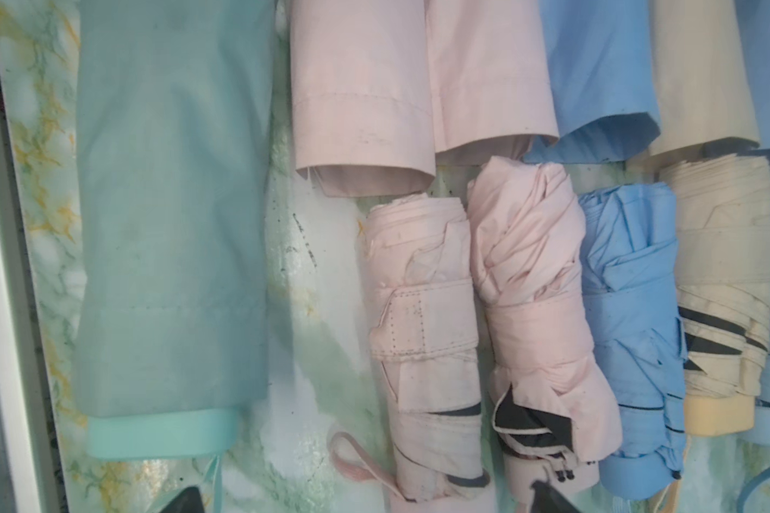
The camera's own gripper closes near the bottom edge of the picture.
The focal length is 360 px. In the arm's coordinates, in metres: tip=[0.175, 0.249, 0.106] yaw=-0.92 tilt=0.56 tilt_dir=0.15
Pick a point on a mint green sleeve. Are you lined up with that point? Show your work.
Mint green sleeve: at (176, 40)
Spot straight below the gripper: (303, 411)
Offset right in the picture: about -0.053 m
Offset up in the picture: about 0.136 m
Picture right, in the arm's axes = (cos(yaw), sin(yaw)) = (cos(-0.92), sin(-0.92)) = (0.606, -0.796)
Picture up, in the arm's axes = (-sin(yaw), cos(yaw)) = (0.796, 0.606)
Move = offset right * picture right + offset up * picture up = -0.053 * (0.606, -0.796) + 0.136 * (0.796, 0.606) = (0.076, 0.125) m
New position = tip + move = (0.175, 0.249) + (0.076, 0.125) = (0.251, 0.374) m
Length of the move = sqrt(0.076^2 + 0.125^2) = 0.146 m
Lined up (within 0.02 m)? 0.146 >= 0.02, so no
